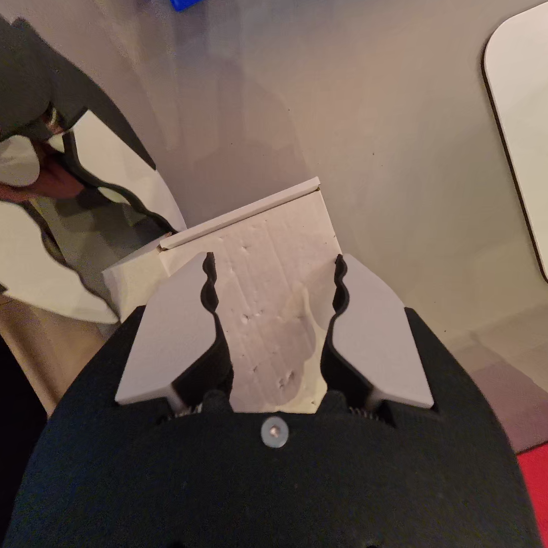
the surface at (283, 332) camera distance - 14.6 centimetres
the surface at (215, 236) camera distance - 14.1 centimetres
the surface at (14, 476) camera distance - 17.6 centimetres
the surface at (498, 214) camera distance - 19.3 centimetres
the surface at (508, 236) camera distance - 19.5 centimetres
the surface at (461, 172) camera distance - 19.0 centimetres
